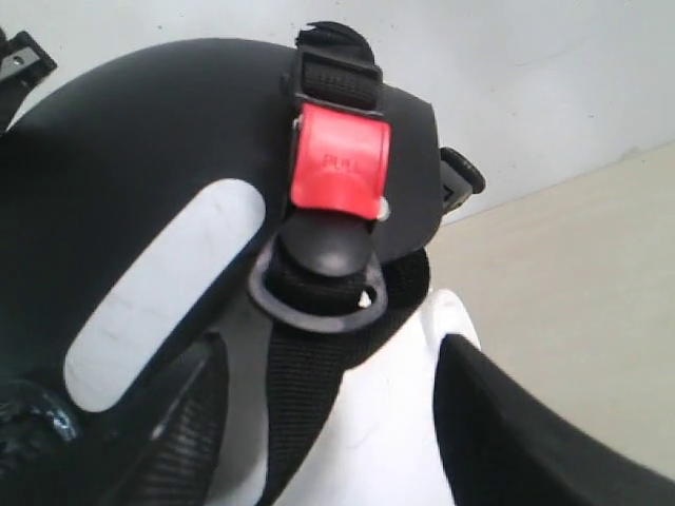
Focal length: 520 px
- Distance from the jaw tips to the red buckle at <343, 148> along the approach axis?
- The red buckle at <343, 148> lies ahead of the gripper tips, along the gripper axis, by 0.7 inches.
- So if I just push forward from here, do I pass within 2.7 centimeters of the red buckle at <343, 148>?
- no
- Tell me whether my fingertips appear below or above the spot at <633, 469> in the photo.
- In the photo, the fingertips are above the spot at <633, 469>.
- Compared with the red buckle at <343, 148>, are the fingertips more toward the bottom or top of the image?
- The fingertips are nearer the bottom of the image than the red buckle at <343, 148>.
